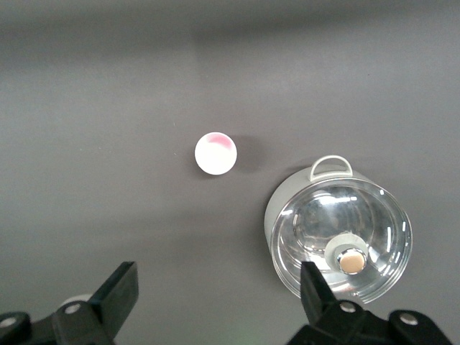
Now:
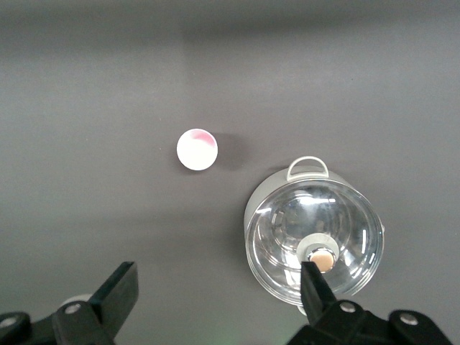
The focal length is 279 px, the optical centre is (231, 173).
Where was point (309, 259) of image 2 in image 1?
[339, 260]
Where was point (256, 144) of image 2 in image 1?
[274, 145]
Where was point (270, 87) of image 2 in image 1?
[286, 86]
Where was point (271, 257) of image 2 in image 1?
[295, 260]
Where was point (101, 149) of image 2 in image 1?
[115, 157]
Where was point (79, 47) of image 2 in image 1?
[88, 54]
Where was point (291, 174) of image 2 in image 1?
[314, 174]
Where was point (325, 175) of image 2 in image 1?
[350, 173]
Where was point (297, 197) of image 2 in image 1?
[319, 196]
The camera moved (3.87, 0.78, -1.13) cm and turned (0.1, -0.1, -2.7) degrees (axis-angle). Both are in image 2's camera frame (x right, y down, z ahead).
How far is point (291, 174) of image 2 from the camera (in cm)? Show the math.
Same point in image 1: (314, 174)
Lens distortion: small
Without the rotation = (314, 174) rotated by (-0.1, 0.1, 2.7) degrees = (314, 178)
Shift in x = 314 − 291 = 23 px
Pixels from centre = 314 − 231 = 83 px
Depth = (focal length × move right − pixels from centre × move ahead) / shift = (279 × 3.87 − 83 × (-1.13)) / 23 = (1079.73 − (-93.79)) / 23 = 1173.52 / 23 = 51.0 cm
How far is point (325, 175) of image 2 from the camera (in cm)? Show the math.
Same point in image 1: (350, 173)
Lens distortion: small
Without the rotation = (350, 173) rotated by (-0.1, 0.1, 2.7) degrees = (350, 179)
Shift in x = 350 − 325 = 25 px
Pixels from centre = 350 − 231 = 119 px
Depth = (focal length × move right − pixels from centre × move ahead) / shift = (279 × 3.87 − 119 × (-1.13)) / 25 = (1079.73 − (-134.47)) / 25 = 1214.2 / 25 = 48.6 cm
